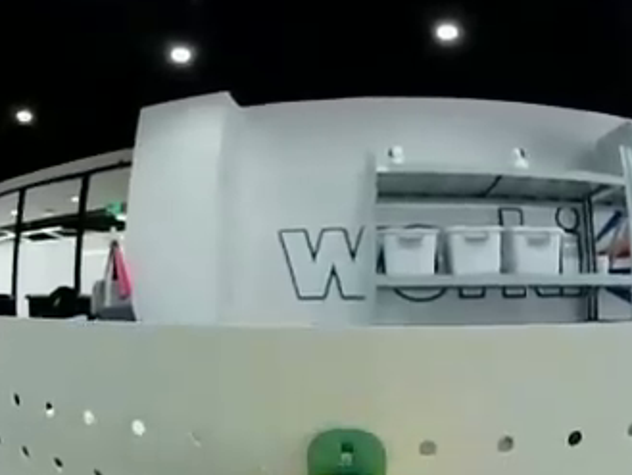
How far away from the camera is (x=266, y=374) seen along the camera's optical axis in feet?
0.405

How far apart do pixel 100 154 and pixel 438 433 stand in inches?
171.15

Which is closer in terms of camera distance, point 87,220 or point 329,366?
point 329,366

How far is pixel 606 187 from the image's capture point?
77.87 inches

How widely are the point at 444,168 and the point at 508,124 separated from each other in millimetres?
1040

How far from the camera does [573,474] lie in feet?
0.326

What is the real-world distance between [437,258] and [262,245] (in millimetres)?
1158

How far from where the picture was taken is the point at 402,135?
2670mm

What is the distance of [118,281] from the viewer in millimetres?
2429

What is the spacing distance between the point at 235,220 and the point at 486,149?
70.01 inches

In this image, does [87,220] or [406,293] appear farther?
[87,220]

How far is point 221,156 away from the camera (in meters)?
2.610

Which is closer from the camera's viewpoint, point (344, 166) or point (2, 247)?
point (344, 166)

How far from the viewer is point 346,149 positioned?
2705 millimetres

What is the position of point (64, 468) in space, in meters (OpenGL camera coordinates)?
(-0.115, -0.096, -0.132)

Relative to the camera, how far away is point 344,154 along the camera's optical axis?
8.853ft

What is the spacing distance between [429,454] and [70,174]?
14.606 feet

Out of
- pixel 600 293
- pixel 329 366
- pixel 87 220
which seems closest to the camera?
pixel 329 366

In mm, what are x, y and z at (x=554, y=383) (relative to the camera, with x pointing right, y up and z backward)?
(76, -45, -107)

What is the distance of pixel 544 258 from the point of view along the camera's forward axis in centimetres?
180.3

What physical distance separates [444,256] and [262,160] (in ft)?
4.667

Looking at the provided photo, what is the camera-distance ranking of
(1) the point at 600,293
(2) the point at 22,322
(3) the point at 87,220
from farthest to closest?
1. (3) the point at 87,220
2. (1) the point at 600,293
3. (2) the point at 22,322

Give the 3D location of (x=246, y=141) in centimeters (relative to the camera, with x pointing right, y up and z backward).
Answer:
(-49.5, 69.1, -282.5)
